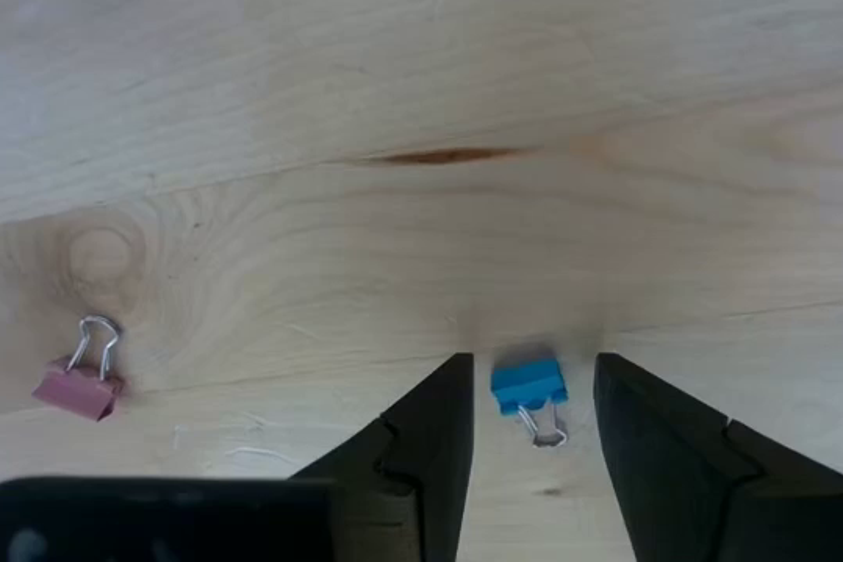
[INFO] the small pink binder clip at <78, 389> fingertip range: 10 cm
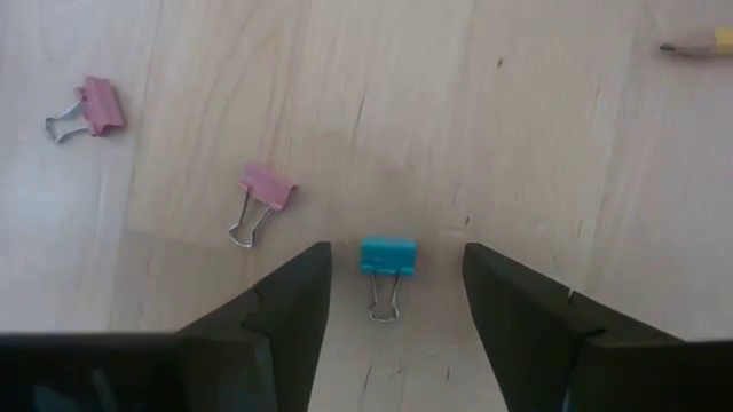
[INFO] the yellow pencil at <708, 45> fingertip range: 10 cm
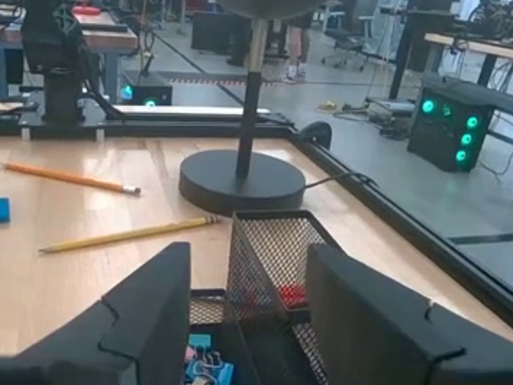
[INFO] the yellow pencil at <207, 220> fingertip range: 39 cm
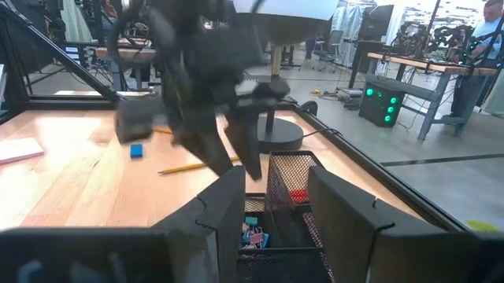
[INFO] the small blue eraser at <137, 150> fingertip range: 43 cm
